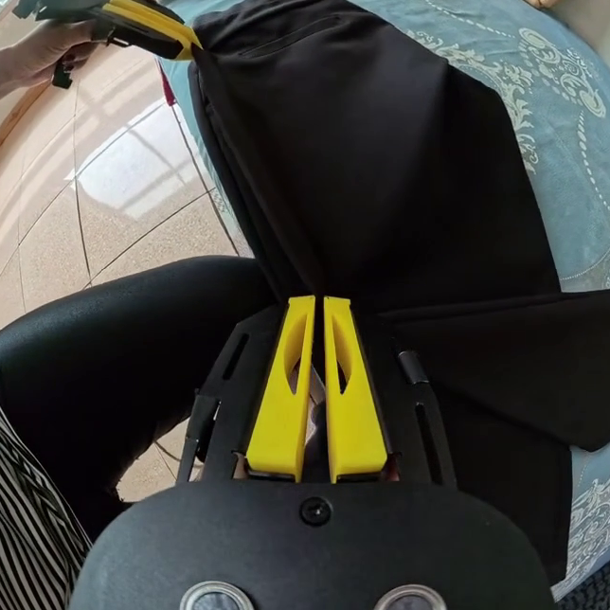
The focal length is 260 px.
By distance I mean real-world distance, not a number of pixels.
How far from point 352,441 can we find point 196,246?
36.71 inches

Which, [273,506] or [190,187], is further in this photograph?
[190,187]

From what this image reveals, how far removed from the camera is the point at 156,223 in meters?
0.902

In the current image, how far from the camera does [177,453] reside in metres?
0.853

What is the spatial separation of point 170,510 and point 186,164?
115.6 cm

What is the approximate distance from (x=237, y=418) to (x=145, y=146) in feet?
4.455

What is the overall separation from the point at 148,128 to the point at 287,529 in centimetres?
146.9

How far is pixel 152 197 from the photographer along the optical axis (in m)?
0.918

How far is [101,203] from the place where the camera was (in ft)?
3.099

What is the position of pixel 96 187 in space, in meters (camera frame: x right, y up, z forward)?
(-0.997, 0.555, 0.959)

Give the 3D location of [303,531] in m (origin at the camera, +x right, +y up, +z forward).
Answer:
(-0.001, -0.044, 0.040)

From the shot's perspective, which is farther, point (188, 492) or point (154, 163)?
point (154, 163)

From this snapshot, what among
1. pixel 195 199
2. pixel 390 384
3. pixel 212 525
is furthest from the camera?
pixel 195 199

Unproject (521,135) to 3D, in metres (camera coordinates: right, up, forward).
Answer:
(0.276, 0.219, 0.227)

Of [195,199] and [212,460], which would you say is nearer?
[212,460]

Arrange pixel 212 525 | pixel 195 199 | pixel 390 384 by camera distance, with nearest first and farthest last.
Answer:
1. pixel 212 525
2. pixel 390 384
3. pixel 195 199

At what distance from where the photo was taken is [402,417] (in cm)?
6.8

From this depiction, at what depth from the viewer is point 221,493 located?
46mm

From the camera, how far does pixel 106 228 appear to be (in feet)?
3.039

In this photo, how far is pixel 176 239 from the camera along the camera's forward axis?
2.902 ft

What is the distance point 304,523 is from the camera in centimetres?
4.2

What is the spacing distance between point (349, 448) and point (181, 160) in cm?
118.2

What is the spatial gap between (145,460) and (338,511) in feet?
3.976
